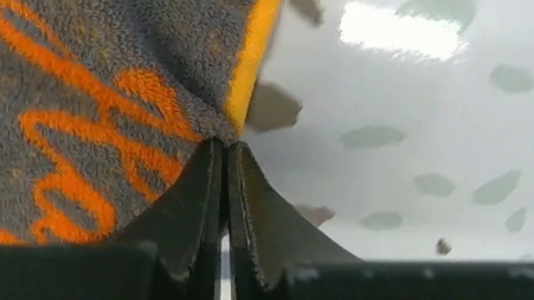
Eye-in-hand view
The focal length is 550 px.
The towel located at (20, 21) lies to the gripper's left.
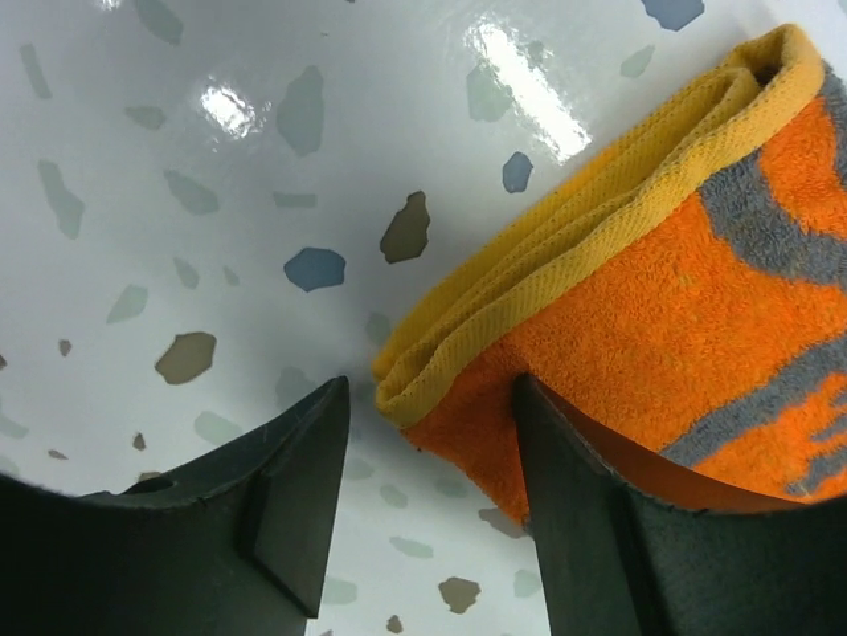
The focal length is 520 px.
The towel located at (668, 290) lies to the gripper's right.
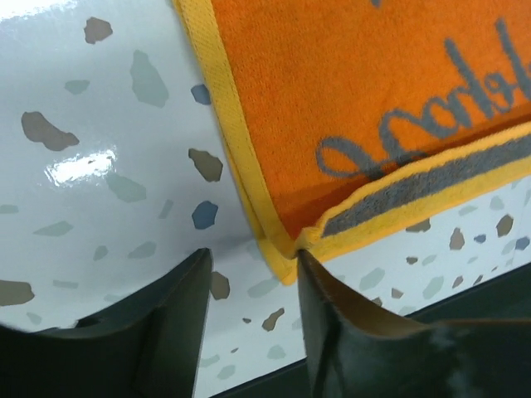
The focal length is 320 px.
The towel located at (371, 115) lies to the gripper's right.
